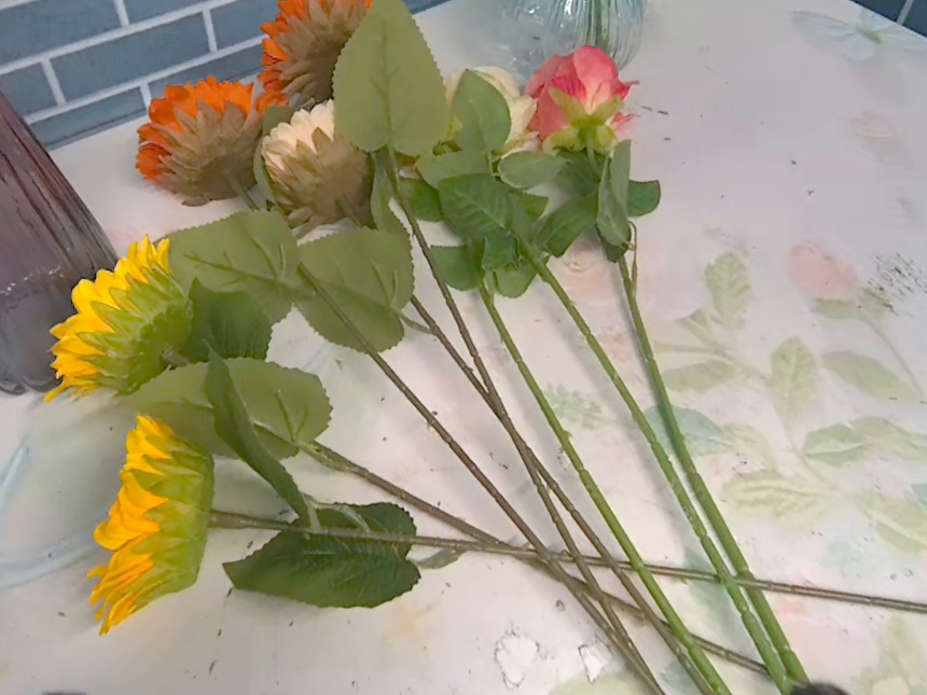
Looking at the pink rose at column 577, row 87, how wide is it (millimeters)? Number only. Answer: 61
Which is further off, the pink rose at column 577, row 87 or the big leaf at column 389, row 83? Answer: pink rose
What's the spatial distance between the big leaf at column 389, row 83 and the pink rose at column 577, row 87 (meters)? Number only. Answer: 0.146
